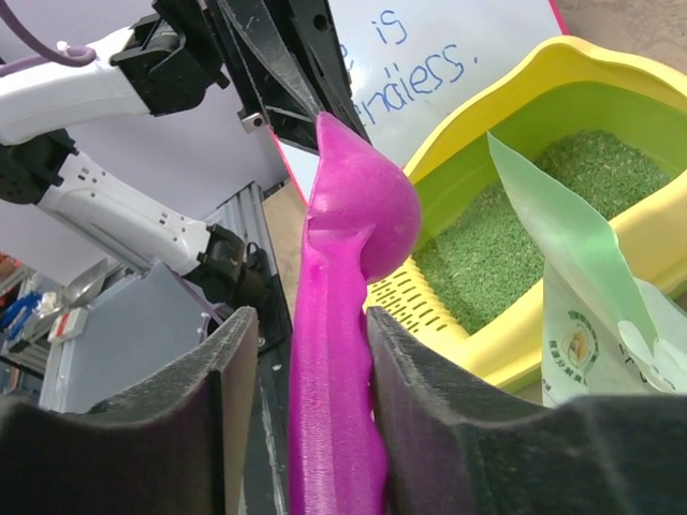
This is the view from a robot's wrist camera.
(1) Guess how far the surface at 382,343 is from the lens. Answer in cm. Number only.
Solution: 11.1
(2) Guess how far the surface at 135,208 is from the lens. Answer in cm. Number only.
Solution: 55.4
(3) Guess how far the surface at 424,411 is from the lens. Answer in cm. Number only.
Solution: 6.9
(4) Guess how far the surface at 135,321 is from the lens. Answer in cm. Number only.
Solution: 88.0
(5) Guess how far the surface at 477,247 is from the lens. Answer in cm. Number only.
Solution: 56.5
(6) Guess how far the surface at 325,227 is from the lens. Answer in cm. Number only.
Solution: 16.1
